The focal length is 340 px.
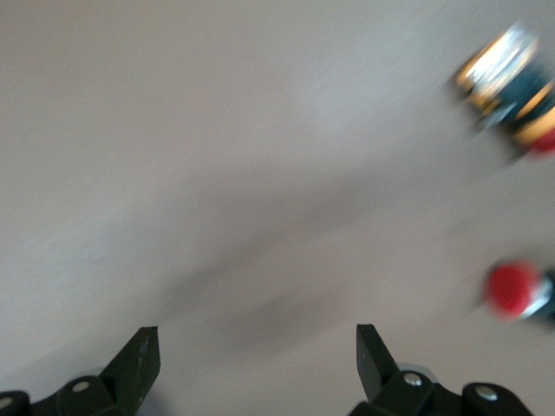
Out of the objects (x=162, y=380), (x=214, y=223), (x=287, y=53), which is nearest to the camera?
(x=287, y=53)

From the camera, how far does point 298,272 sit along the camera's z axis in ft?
0.85

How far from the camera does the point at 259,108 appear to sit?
9.35 inches

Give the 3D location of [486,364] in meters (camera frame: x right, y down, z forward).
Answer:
(0.164, 0.124, 0.265)

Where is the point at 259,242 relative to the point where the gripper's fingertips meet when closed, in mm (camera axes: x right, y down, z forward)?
(-4, -35, 92)

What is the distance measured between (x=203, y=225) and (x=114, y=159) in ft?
0.27

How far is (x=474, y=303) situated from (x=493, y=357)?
0.05m

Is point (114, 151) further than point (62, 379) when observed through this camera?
No

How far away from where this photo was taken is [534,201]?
0.24 meters

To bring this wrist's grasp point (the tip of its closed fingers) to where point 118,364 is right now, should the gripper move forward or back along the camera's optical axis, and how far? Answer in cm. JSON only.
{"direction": "back", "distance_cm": 4.8}

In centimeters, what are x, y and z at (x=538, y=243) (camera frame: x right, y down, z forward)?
(19.2, 2.6, 24.6)

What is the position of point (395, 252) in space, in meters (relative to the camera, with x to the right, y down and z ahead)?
(0.087, 0.033, 0.252)

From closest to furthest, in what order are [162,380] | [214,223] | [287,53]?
[287,53]
[214,223]
[162,380]

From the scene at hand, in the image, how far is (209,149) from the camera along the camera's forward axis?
244 mm

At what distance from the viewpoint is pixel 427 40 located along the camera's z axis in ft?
0.74

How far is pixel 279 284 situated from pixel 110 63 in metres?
0.20

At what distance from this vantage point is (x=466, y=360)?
0.27 metres

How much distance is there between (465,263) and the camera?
250mm

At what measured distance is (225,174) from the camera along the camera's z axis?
0.25 metres

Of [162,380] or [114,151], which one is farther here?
[162,380]

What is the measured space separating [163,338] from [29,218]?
0.14 meters

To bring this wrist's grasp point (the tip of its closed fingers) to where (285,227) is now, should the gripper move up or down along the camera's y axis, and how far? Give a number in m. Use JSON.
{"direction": "up", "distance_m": 0.046}

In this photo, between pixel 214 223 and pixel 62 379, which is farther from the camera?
pixel 62 379

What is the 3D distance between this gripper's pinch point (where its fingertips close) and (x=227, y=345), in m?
0.12

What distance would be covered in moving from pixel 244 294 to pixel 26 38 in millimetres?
243

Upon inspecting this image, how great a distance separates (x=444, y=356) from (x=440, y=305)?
0.04 meters

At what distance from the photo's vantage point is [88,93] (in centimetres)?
24.1
